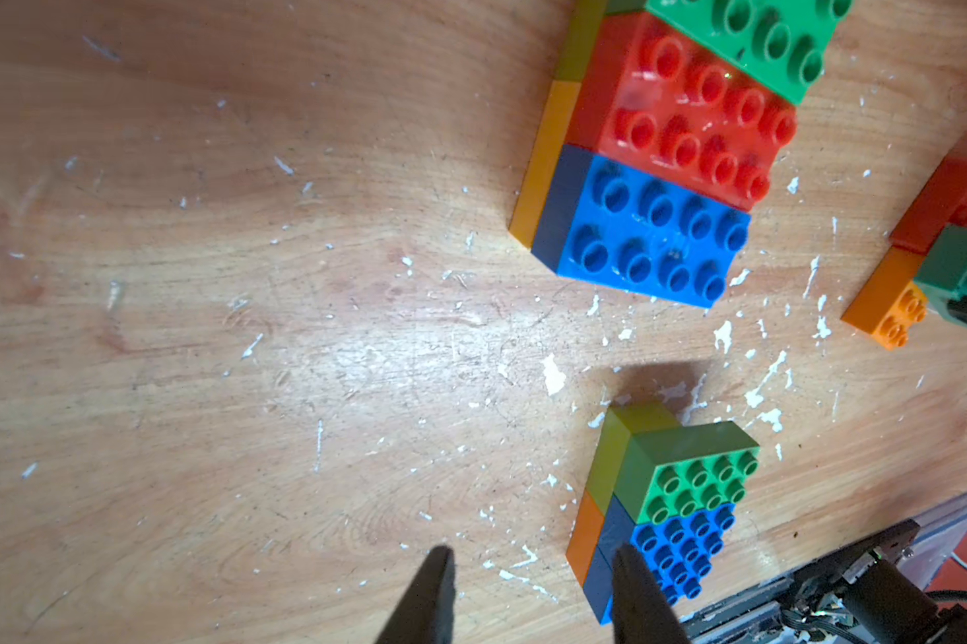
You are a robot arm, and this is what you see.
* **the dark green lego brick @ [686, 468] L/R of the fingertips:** right
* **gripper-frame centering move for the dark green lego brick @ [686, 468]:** right: 0.067 m, down: 0.053 m
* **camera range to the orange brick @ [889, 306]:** 0.249 m
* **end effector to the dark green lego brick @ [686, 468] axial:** 0.082 m
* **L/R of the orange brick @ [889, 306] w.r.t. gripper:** right
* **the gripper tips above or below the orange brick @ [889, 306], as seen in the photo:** below
